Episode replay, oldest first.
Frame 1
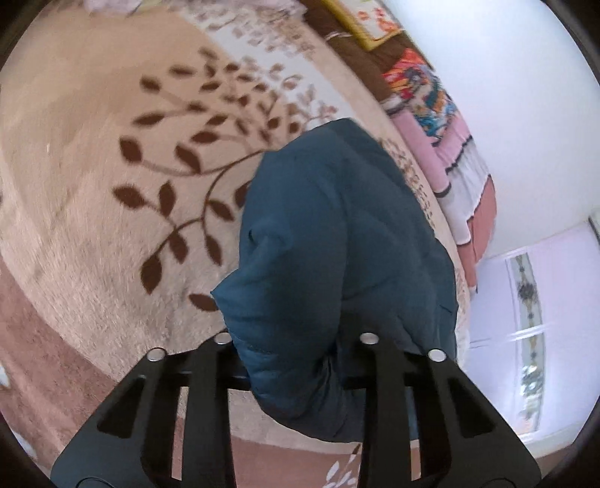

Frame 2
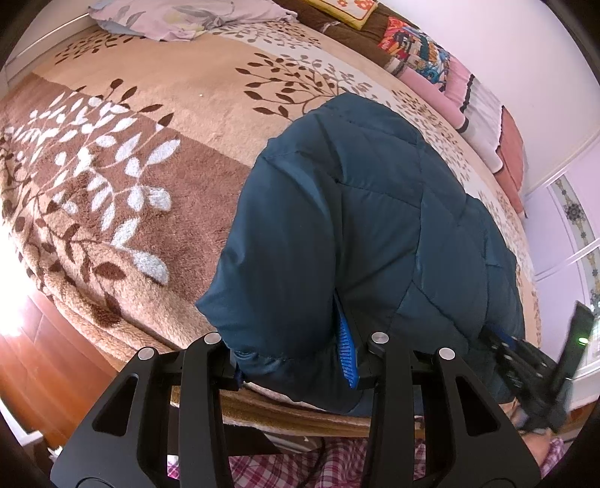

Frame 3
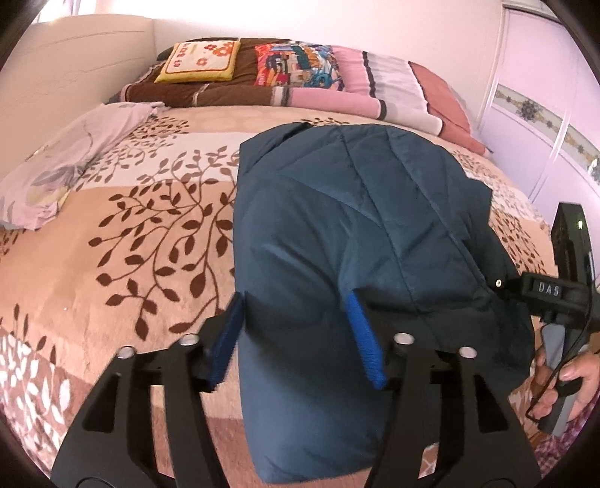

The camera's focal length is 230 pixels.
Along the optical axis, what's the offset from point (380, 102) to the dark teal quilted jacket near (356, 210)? about -65 cm
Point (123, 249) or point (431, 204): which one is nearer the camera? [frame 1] point (123, 249)
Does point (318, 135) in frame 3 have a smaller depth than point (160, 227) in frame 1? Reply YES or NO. NO
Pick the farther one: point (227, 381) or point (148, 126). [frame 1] point (148, 126)
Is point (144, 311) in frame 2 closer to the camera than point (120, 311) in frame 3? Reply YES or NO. YES
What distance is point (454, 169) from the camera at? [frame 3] about 15 cm
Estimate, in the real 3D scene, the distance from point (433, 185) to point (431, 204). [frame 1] about 16 cm
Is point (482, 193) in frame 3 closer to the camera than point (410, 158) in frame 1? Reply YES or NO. YES
